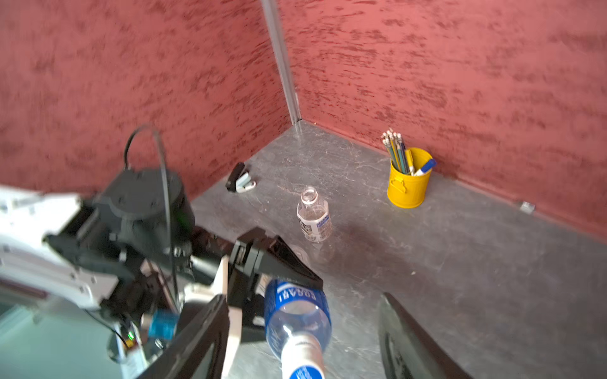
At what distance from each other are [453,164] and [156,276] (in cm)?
86.2

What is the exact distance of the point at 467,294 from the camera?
41.3 cm

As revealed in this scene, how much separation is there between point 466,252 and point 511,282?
79mm

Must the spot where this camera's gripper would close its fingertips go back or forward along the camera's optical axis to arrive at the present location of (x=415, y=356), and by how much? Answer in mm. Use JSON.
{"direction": "back", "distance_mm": 31}

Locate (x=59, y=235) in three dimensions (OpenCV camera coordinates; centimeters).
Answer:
(-27.2, 5.3, 24.0)

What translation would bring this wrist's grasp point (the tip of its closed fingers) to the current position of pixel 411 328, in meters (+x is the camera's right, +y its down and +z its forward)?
(0.037, -0.006, -0.024)

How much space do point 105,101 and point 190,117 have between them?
0.683 feet

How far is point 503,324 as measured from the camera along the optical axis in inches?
14.73

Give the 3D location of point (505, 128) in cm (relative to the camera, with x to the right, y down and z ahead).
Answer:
(44.4, -11.4, 45.8)

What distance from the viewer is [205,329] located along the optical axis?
75 millimetres

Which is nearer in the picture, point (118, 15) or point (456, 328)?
point (456, 328)

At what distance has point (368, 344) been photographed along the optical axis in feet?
1.299

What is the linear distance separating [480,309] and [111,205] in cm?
57.6

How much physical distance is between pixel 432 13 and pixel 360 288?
55.0cm

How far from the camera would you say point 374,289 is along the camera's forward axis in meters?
0.452

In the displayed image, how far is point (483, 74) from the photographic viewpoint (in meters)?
0.429

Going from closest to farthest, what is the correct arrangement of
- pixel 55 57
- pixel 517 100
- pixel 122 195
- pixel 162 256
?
1. pixel 122 195
2. pixel 162 256
3. pixel 517 100
4. pixel 55 57

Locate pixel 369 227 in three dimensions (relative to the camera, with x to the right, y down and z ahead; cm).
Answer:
(17.9, 10.0, 54.9)

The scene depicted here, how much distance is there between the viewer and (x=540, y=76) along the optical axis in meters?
0.376

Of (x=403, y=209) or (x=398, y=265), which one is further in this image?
(x=403, y=209)

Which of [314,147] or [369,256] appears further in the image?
[314,147]

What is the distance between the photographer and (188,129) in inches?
27.80

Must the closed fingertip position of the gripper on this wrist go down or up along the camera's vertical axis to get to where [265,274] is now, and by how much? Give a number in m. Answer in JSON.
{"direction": "down", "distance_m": 0.034}

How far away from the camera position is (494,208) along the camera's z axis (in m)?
0.511

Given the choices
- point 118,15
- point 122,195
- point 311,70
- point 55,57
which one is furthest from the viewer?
point 311,70

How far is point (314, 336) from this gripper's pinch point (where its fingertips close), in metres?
0.104

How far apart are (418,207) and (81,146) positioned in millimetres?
882
